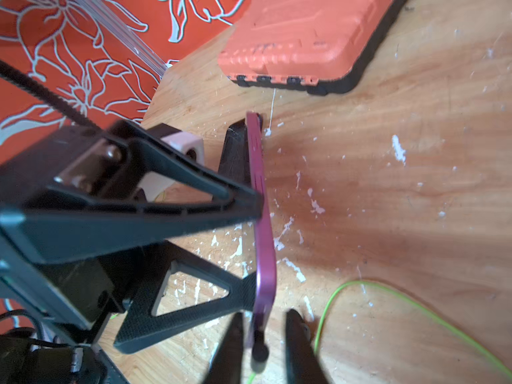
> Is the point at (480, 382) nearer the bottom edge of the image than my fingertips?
yes
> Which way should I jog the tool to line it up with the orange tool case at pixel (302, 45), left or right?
right
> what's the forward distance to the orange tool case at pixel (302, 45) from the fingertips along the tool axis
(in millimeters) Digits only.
241
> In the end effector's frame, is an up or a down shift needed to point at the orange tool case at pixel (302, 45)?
up
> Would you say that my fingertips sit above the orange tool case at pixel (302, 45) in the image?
no
